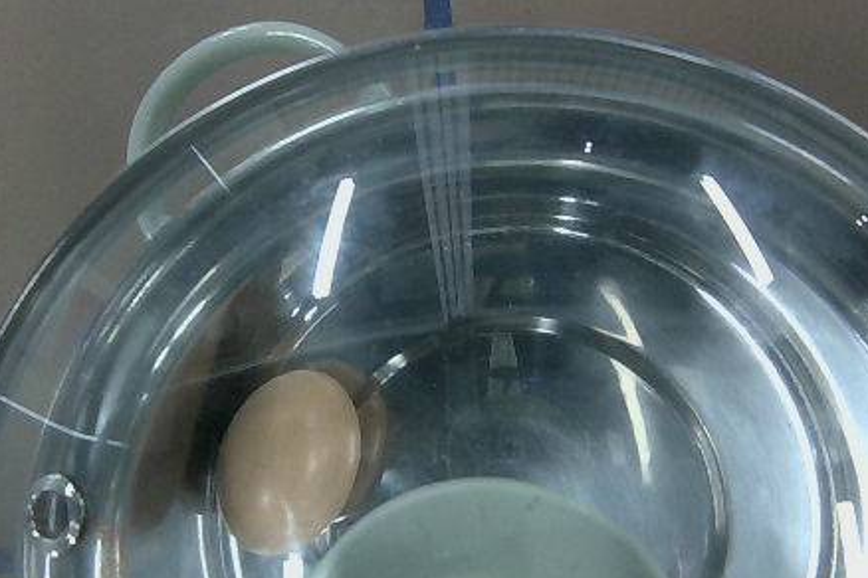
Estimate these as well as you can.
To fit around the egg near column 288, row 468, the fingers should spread 1.7 inches.
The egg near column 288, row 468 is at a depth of 10.8 inches.
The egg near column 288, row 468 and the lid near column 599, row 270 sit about 4.2 inches from each other.
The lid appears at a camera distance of 9.9 inches.
